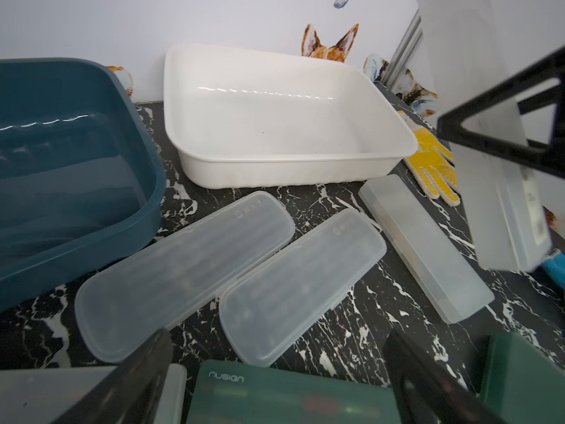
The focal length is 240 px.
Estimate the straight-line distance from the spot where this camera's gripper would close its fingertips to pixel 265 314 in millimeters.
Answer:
142

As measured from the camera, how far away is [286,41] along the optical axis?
0.45 m

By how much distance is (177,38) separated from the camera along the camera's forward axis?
0.36m

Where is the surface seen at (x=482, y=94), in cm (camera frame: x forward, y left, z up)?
(13.5, -11.5, 6.3)

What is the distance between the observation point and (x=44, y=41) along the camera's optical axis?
0.964ft

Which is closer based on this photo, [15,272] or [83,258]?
[15,272]

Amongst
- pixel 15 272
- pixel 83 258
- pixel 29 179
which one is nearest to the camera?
pixel 15 272

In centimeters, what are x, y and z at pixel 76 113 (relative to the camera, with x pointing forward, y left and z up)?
(29.8, 26.4, 11.9)

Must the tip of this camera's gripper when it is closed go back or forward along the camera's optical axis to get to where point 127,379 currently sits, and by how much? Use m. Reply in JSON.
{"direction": "back", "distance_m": 0.030}

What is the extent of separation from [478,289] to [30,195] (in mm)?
511

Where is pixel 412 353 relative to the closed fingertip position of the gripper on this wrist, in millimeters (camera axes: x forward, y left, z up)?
(-13, -45, 2)

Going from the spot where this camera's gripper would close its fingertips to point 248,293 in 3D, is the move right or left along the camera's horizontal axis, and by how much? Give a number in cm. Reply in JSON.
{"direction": "left", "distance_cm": 3.4}

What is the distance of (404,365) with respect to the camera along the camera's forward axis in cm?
8.7

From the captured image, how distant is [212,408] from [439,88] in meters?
0.27

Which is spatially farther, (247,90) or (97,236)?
(247,90)

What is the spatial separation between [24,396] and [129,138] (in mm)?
231

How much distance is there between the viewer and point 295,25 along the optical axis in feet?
1.44

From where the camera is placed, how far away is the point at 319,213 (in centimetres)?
33.2

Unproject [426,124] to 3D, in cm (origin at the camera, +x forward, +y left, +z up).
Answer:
(54.6, -33.2, 19.1)

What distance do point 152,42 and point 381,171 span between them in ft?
1.29

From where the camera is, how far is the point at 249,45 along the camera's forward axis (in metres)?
0.42

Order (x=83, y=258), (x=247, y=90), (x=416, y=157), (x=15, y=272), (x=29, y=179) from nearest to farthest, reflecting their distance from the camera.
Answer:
(x=15, y=272), (x=83, y=258), (x=29, y=179), (x=247, y=90), (x=416, y=157)

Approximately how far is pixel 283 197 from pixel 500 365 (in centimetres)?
29.2

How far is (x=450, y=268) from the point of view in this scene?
298mm

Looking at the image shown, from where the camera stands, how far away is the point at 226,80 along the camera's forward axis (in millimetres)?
398

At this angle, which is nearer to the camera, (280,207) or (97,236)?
(97,236)

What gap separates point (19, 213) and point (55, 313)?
10.8 centimetres
